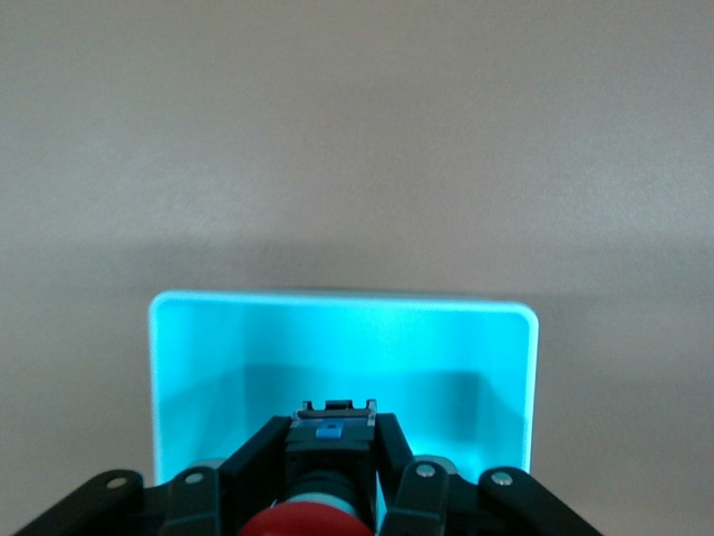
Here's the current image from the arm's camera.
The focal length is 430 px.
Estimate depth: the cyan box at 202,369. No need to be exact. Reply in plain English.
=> Along the camera's viewing axis, the cyan box at 202,369 is 0.19 metres out.
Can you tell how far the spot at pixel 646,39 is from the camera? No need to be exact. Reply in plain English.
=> The spot at pixel 646,39 lies at roughly 0.20 metres from the camera.
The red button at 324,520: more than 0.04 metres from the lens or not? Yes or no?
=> Yes.
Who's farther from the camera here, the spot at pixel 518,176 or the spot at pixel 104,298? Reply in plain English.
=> Seen from the camera, of the spot at pixel 518,176 and the spot at pixel 104,298 the further one is the spot at pixel 104,298.
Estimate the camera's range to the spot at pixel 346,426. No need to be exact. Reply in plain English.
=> Relative to the camera, the spot at pixel 346,426 sits at a depth of 0.15 metres.
